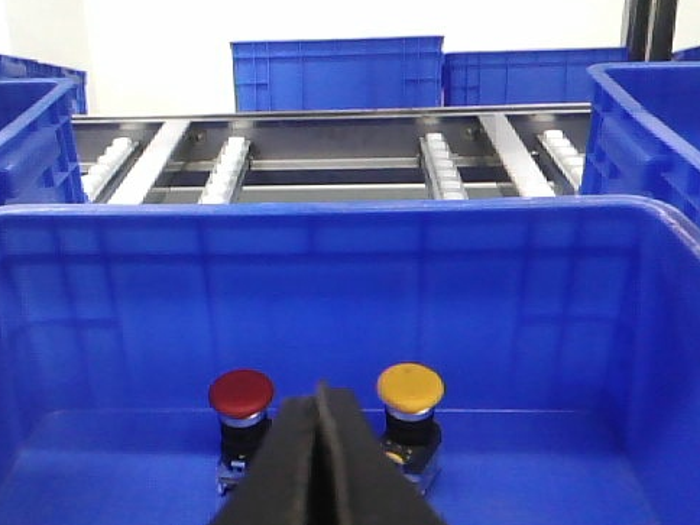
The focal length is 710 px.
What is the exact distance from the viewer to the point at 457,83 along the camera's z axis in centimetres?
159.5

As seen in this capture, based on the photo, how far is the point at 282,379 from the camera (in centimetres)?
48.8

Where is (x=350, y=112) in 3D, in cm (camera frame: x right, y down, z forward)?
(0.1, -22.3, 105.0)

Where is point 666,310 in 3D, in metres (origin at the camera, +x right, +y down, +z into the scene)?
(0.175, 0.026, 0.406)

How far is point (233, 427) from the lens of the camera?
16.00 inches

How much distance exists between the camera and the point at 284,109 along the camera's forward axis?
136.0 centimetres

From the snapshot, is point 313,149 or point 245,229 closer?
point 245,229

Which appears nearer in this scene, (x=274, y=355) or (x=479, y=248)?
(x=479, y=248)

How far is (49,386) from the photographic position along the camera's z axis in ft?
1.597

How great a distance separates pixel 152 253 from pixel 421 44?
101.0 cm

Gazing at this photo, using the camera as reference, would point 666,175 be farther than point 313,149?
No

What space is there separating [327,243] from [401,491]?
1.164ft

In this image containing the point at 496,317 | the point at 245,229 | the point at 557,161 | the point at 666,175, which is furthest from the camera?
the point at 557,161

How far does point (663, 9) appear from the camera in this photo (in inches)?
65.65

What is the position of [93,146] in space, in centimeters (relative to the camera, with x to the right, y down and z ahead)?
(-38.2, -17.2, 103.6)

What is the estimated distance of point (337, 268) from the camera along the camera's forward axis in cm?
44.5

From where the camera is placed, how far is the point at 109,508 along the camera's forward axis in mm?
426

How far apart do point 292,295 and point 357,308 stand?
4.3 centimetres

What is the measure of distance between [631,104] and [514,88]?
3.427ft

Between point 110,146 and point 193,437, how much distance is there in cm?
67.9

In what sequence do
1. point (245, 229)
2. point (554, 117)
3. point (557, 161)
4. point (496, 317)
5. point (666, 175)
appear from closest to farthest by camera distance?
point (245, 229) < point (496, 317) < point (666, 175) < point (557, 161) < point (554, 117)

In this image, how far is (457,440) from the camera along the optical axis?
47.7 centimetres

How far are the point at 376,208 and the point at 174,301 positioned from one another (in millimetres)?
146
